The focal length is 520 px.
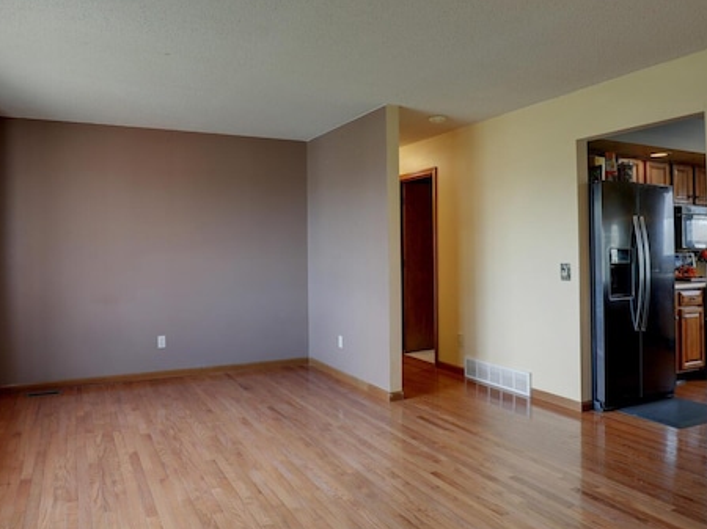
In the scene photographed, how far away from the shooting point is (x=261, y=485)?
9.40 feet

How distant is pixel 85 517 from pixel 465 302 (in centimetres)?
390

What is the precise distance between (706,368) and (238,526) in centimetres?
508

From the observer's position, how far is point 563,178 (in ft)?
14.4

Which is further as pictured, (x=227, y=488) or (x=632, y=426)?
(x=632, y=426)

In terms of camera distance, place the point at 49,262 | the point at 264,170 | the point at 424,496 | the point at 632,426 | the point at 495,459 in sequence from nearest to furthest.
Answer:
the point at 424,496
the point at 495,459
the point at 632,426
the point at 49,262
the point at 264,170

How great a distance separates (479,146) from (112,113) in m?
3.49

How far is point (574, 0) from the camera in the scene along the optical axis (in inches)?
104

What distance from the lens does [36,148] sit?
473 cm

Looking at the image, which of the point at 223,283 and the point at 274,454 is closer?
the point at 274,454

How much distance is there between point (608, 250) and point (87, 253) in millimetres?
4672

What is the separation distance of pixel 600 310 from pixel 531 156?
4.62ft

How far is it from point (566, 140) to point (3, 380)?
5372mm

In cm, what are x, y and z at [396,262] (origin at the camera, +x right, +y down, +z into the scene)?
(36, -2, 454)

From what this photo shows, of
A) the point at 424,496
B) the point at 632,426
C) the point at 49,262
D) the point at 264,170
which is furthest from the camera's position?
the point at 264,170

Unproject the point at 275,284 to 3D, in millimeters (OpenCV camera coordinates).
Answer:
(-879, 224, 5798)

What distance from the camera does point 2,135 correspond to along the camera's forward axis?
459 cm

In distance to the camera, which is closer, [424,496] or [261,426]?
[424,496]

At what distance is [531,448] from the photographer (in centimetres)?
350

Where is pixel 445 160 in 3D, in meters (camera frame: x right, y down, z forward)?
(0.97, -1.12, 5.65)

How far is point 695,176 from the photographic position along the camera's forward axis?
5772 mm

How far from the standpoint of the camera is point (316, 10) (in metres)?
2.65

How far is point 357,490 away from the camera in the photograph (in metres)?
2.84
